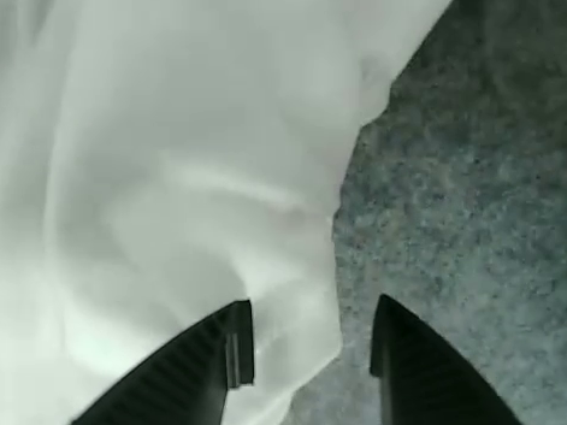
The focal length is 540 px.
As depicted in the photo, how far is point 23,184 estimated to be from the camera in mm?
143

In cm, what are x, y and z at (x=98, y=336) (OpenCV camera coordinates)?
(-5.4, 3.6, 15.8)

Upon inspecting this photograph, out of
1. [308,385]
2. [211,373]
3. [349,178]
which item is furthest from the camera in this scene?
[308,385]

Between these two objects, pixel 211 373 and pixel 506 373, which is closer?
pixel 211 373

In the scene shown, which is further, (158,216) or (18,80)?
(158,216)

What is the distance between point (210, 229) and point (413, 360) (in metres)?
0.07

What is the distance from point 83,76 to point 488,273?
0.13 metres

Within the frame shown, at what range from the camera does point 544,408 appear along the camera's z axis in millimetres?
199

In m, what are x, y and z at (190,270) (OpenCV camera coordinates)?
(-0.027, 0.017, 0.157)

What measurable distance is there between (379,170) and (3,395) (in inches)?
5.23

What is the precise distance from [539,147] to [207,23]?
0.312ft

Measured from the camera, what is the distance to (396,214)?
153 mm

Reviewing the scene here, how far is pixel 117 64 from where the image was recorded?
0.13m

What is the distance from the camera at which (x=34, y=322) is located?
160 millimetres

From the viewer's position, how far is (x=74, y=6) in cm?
11.8

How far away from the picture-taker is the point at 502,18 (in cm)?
13.3

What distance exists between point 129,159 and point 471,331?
0.12m

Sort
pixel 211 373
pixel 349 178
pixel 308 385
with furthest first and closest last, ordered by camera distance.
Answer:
pixel 308 385
pixel 349 178
pixel 211 373

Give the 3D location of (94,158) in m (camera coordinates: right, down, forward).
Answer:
(-0.049, -0.014, 0.141)

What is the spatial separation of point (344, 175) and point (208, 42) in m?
0.05

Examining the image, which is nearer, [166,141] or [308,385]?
[166,141]

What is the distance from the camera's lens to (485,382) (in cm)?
11.3

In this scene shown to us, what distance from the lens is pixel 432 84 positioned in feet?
0.45
